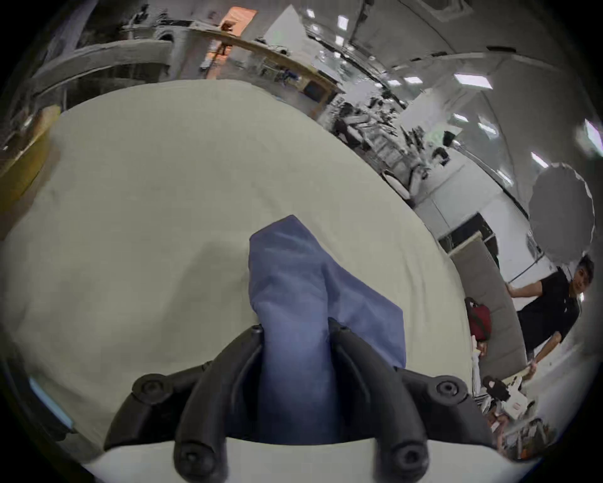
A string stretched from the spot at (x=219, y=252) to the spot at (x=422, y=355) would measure 0.413 m.
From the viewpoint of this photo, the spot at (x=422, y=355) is 0.264 m away.
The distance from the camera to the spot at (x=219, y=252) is 0.174 m.
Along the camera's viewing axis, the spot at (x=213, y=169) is 0.225 m out.
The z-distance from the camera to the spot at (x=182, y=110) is 0.269 m.
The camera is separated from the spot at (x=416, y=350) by 0.259 m.
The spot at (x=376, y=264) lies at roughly 0.328 m from the camera.
